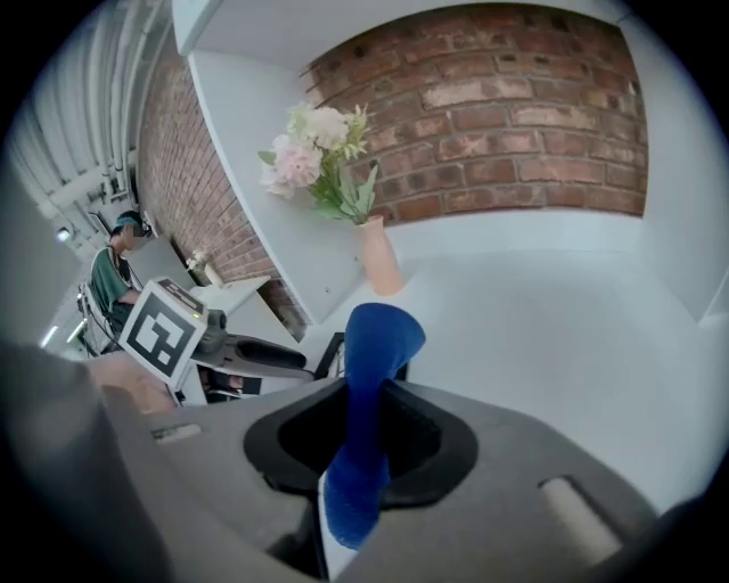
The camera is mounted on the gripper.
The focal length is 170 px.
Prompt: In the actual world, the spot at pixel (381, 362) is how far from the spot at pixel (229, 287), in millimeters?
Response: 1200 millimetres

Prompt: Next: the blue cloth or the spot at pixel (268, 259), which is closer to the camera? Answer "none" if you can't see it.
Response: the blue cloth

